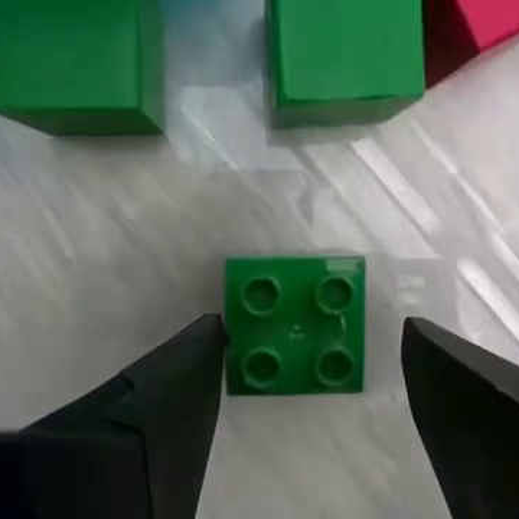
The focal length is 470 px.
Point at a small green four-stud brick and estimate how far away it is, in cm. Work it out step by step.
Location: (294, 325)
Edge pixels: (294, 255), (294, 394)
Size in pixels = 394 - 255 = 139 px
Real size: about 3.2 cm
Depth = focal length * real size / size in pixels = 470 * 3.2 / 139 = 10.8 cm
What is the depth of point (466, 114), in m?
0.126
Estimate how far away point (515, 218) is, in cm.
13.0
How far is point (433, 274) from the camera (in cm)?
13.0
